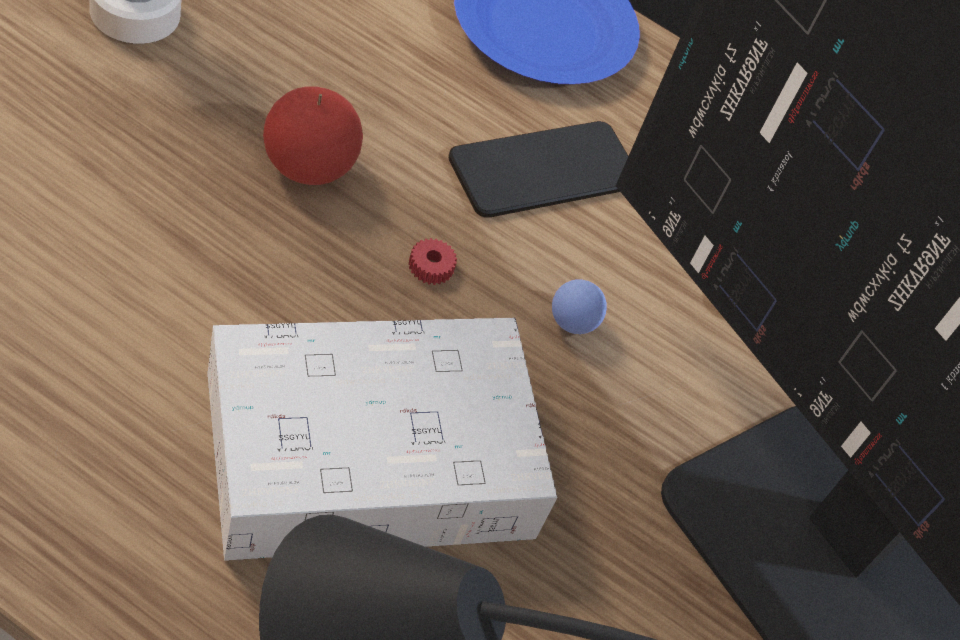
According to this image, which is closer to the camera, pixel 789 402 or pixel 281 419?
pixel 281 419

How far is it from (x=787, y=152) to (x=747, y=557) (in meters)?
0.299

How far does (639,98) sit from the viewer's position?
132.8 centimetres

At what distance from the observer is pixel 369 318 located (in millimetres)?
1121

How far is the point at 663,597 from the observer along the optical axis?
103.5 centimetres

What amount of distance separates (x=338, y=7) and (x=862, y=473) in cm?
62.9

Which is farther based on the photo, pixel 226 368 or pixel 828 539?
pixel 828 539

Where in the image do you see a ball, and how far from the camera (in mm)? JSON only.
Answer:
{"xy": [579, 306], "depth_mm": 1123}

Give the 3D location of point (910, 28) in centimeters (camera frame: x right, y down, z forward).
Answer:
(24.5, -16.6, 83.4)

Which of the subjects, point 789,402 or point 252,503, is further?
point 789,402

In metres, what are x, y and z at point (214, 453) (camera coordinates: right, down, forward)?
(-0.186, 0.093, 1.026)

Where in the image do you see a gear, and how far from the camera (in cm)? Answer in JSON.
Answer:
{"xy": [429, 267], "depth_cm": 114.6}

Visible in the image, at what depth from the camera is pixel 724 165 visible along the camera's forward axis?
3.316 feet

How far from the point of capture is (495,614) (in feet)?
2.248

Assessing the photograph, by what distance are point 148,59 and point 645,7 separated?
2.604 feet

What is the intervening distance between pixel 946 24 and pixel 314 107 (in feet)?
1.659

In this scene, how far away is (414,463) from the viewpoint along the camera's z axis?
38.65 inches

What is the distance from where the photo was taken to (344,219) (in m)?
1.173

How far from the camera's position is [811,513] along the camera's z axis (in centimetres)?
109.1
